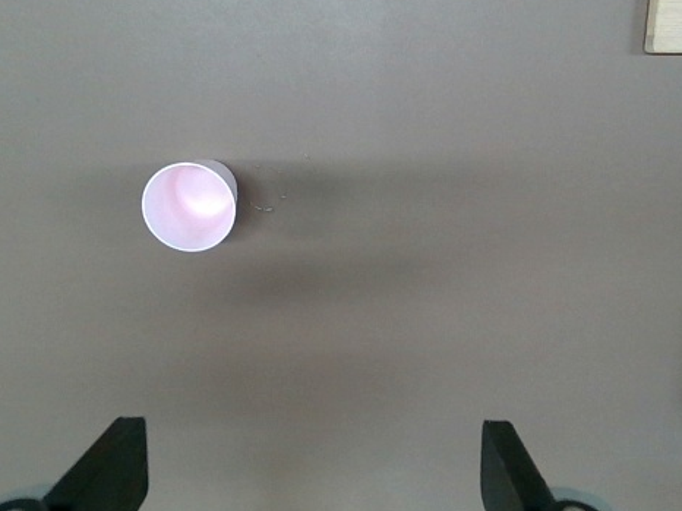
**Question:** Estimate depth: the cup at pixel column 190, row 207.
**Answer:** Around 53.5 cm.

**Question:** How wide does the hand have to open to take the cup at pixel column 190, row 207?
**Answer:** Just about 8.7 cm.

